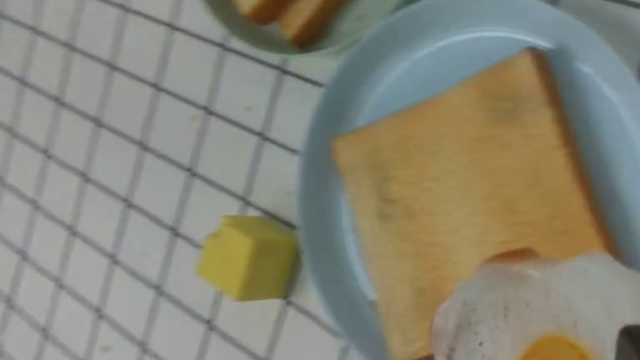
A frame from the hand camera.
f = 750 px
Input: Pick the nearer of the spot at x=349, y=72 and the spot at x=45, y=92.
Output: The nearer one is the spot at x=349, y=72.
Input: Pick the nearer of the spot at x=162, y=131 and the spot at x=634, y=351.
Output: The nearer one is the spot at x=634, y=351.
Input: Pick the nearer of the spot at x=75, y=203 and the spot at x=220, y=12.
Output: The nearer one is the spot at x=220, y=12.
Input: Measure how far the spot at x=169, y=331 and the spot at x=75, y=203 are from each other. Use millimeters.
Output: Roughly 127 mm.
